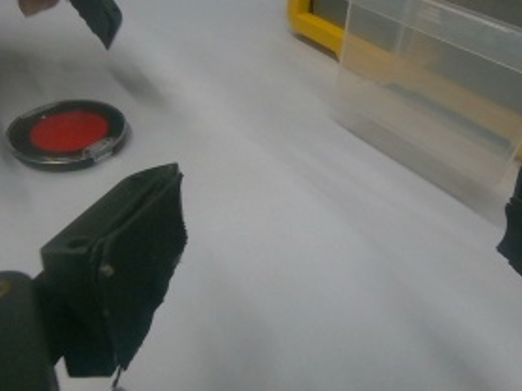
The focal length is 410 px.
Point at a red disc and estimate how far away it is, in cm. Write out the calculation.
Location: (68, 132)
Endpoints: (30, 131), (107, 131)
Apparent span = 107 − 30 = 77 px
Actual span ≈ 4.1 cm
Distance = focal length × actual span ÷ apparent span = 410 × 4.1 ÷ 77 = 21.8 cm
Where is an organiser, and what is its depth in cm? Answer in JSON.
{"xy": [472, 47], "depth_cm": 17.9}
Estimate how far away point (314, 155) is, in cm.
25.6
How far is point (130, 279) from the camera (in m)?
0.07
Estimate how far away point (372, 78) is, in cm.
23.9
